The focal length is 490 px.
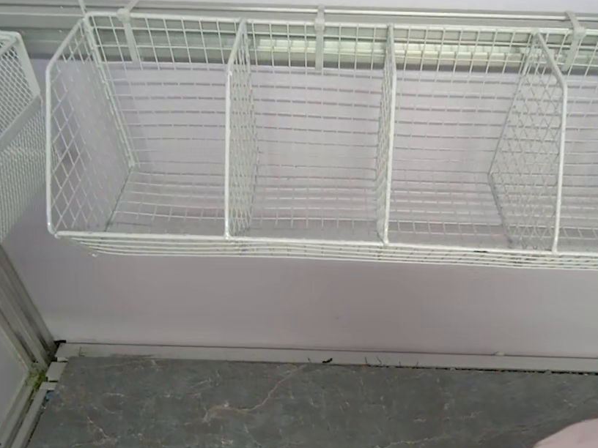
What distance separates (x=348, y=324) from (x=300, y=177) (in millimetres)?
217

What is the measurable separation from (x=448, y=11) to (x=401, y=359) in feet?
1.299

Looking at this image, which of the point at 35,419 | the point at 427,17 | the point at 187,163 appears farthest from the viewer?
the point at 35,419

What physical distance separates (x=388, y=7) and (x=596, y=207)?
295mm

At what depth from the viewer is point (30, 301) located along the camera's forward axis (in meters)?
0.646

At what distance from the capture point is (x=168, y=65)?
448 mm

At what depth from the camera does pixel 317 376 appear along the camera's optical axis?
615 millimetres

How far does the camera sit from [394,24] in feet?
1.300

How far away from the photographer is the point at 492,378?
60.1 centimetres

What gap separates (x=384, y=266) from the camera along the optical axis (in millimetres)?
576

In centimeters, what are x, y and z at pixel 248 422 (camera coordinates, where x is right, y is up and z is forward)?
(-5.9, -22.2, 57.2)

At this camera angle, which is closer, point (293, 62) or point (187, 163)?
point (293, 62)

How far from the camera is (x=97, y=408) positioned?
59.4cm

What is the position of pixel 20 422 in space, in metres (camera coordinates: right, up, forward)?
(-0.327, -0.222, 0.588)

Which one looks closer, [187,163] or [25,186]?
[25,186]

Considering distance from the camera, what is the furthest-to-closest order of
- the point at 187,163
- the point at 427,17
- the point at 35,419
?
the point at 35,419 > the point at 187,163 > the point at 427,17

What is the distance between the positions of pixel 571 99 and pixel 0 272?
63.5cm

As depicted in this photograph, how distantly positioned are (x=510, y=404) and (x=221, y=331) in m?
0.380

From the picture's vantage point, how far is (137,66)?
449 millimetres

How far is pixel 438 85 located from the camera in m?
0.445

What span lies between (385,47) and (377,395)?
14.79 inches

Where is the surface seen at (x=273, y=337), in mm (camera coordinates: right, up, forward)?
(-31, -145, 659)

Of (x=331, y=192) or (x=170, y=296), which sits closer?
(x=331, y=192)
